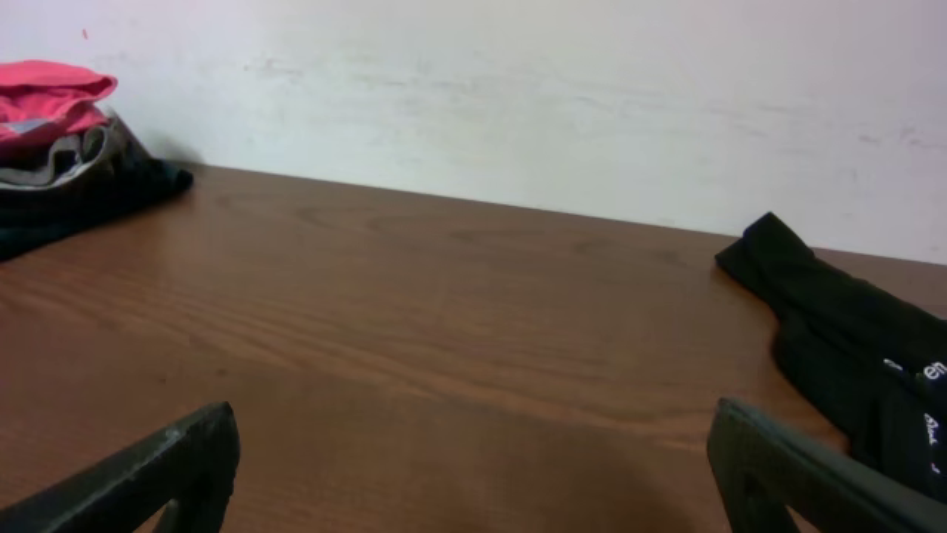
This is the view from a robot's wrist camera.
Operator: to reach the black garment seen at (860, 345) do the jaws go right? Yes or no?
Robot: Yes.
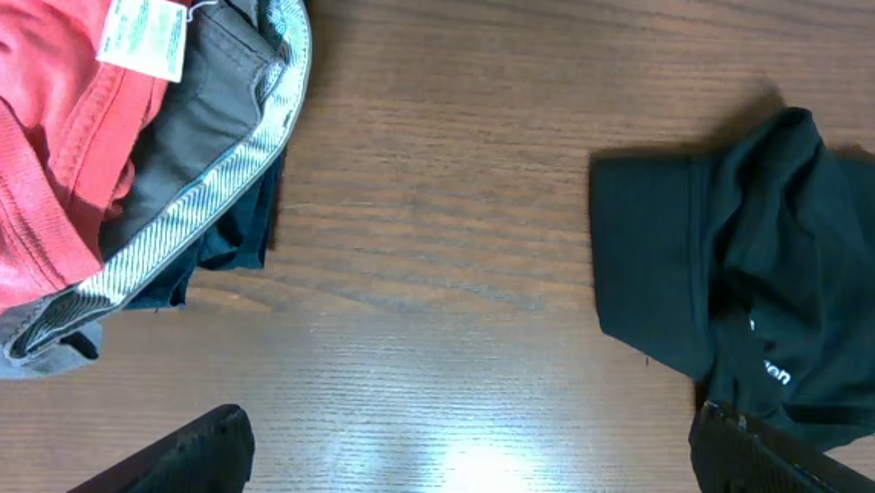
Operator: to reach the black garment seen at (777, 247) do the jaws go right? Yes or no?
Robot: Yes.
